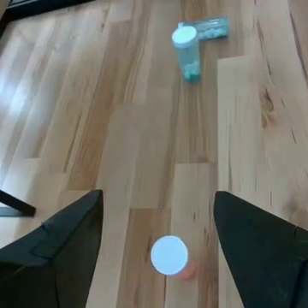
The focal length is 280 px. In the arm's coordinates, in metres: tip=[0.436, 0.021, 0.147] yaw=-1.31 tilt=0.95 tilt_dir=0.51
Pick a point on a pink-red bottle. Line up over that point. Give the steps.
Pink-red bottle: at (169, 257)
Where the gripper would land: (210, 271)
Error right in the picture ≈ -0.021 m
Error up in the picture ≈ 0.000 m
Picture right, in the arm's axes = (cos(yaw), sin(yaw)) = (cos(-1.31), sin(-1.31)) = (0.258, -0.966)
Picture up, in the arm's axes = (-sin(yaw), cos(yaw)) = (0.966, 0.258)
Move = error right × picture right + error up × picture up = -0.021 × (0.258, -0.966) + 0.000 × (0.966, 0.258) = (-0.005, 0.020) m
Target = tip + move = (0.436, 0.021) + (-0.005, 0.020) = (0.431, 0.041) m
Distance to move = √((-0.005)² + 0.020²) = 0.021 m
Lined up before moving (within 0.02 m)? 0.021 ≥ 0.02, so no
